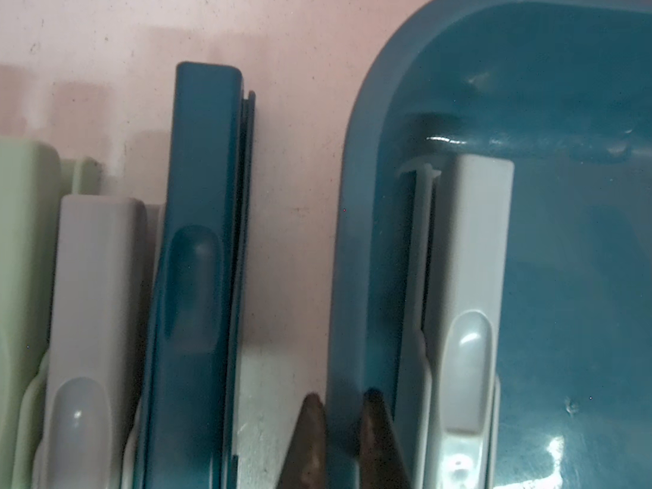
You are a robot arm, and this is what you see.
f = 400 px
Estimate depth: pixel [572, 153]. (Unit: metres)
0.164 metres.

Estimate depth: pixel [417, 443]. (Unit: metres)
0.137 metres.

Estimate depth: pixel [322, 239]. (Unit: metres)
0.158 metres.

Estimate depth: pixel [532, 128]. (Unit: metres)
0.157 metres.

